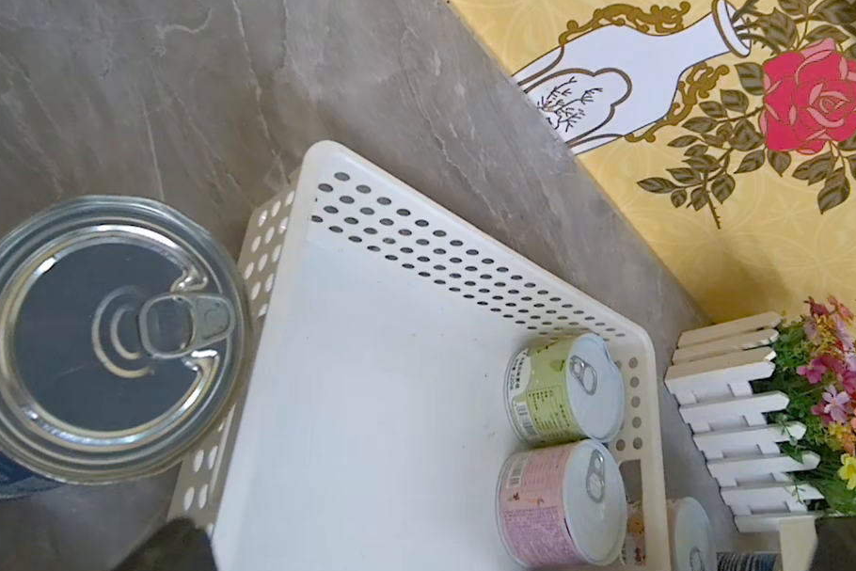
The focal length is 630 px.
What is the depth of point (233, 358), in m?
0.226
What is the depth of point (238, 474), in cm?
24.8
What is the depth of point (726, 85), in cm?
63.1
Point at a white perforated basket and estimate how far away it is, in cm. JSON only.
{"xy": [404, 200], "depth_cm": 38.3}
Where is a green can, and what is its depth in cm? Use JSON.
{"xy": [558, 389], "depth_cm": 46.5}
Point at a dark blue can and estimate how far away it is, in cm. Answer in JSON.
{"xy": [66, 344], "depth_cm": 19.1}
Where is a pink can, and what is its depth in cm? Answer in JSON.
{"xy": [558, 502], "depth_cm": 42.6}
